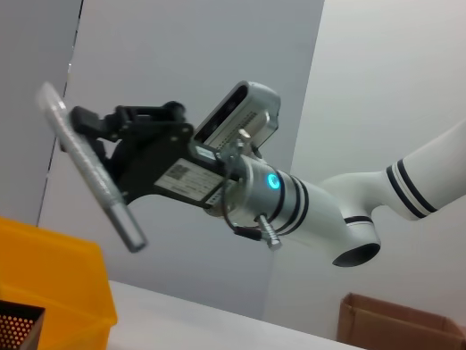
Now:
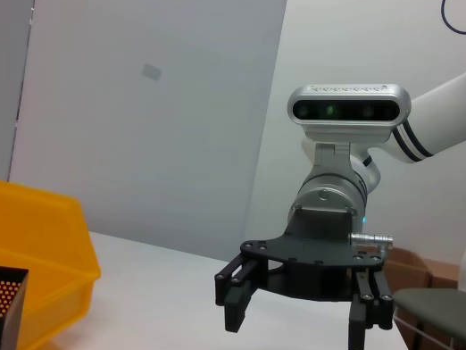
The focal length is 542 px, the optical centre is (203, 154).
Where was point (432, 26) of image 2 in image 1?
[463, 87]
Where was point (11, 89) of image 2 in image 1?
[44, 140]
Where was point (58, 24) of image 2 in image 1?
[91, 80]
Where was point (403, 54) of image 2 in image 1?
[433, 114]
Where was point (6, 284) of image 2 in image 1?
[24, 321]
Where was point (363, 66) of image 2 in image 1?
[393, 125]
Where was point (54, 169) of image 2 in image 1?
[81, 217]
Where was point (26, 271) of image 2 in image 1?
[42, 310]
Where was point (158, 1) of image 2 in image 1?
[186, 59]
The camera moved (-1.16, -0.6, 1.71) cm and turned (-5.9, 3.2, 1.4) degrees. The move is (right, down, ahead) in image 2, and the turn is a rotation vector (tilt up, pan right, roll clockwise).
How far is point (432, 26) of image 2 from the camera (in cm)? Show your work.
Match in image 1: (463, 87)
Lens distortion: small
Without the rotation = (463, 87) rotated by (5.9, -3.2, -1.4) degrees = (429, 26)
Shift in x = 429 − 432 = -3 px, too small to triangulate
Depth by eye ≈ 263.3 cm
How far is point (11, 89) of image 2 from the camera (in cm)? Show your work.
Match in image 1: (44, 140)
Lens distortion: small
Without the rotation = (44, 140) rotated by (5.9, -3.2, -1.4) degrees = (8, 87)
Shift in x = 8 − 11 = -3 px, too small to triangulate
Depth by eye ≈ 84.6 cm
